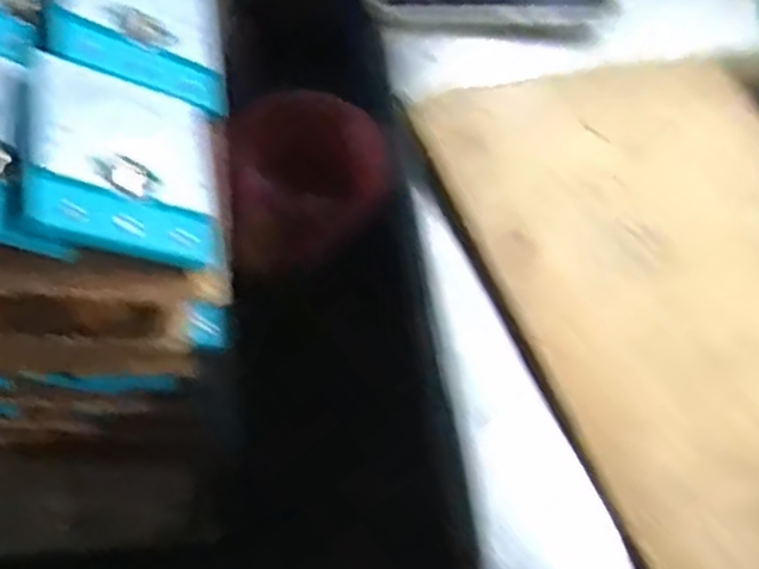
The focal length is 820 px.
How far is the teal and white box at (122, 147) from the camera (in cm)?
43.5
